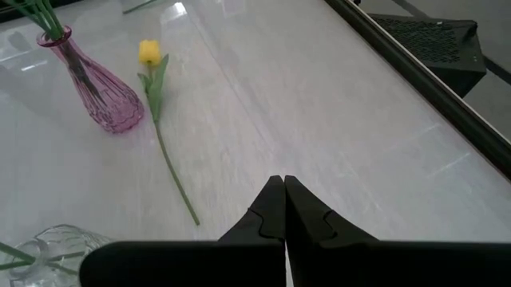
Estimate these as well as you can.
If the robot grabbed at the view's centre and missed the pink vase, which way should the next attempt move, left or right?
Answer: Left.
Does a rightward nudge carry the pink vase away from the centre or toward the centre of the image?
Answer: Toward the centre.
